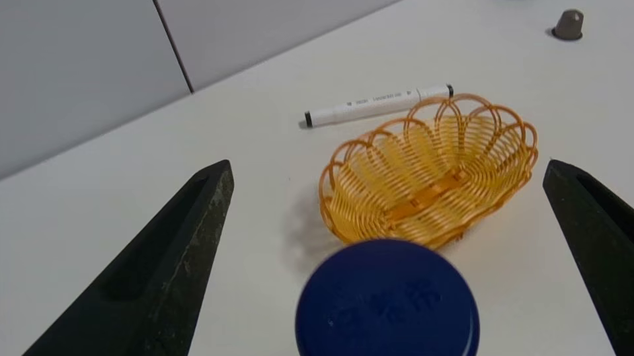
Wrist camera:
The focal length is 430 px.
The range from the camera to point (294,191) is 37.2 cm.
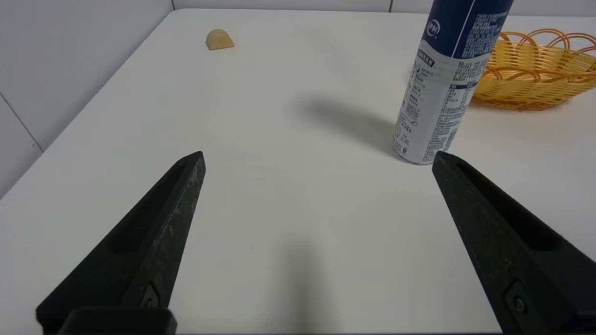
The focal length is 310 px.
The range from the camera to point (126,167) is 27.2 cm.
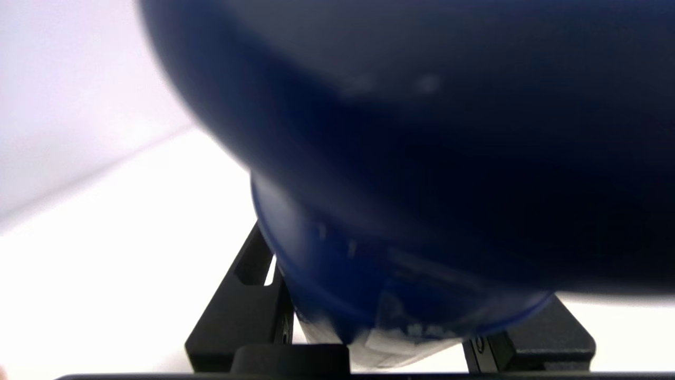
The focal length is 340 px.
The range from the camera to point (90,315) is 28.3 cm.
